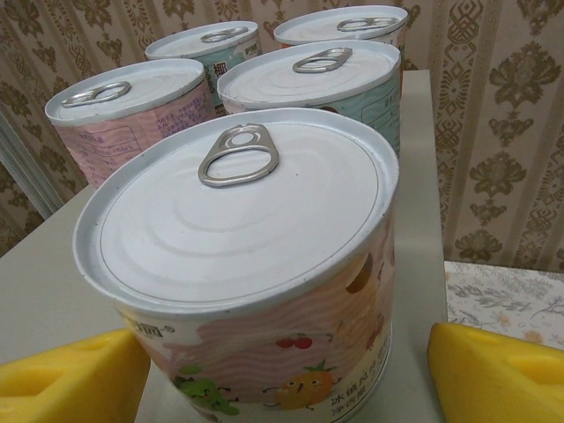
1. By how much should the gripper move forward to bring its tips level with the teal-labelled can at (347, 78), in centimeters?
roughly 6 centimeters
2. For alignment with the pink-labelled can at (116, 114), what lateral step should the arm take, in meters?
left: 0.07 meters
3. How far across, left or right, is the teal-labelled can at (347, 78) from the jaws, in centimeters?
right: 2 centimeters
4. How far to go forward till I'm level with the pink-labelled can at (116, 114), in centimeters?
roughly 7 centimeters
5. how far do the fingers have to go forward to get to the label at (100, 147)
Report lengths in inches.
roughly 3 inches
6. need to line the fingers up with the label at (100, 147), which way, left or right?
left
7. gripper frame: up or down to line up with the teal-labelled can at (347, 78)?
up
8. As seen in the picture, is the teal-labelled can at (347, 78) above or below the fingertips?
above
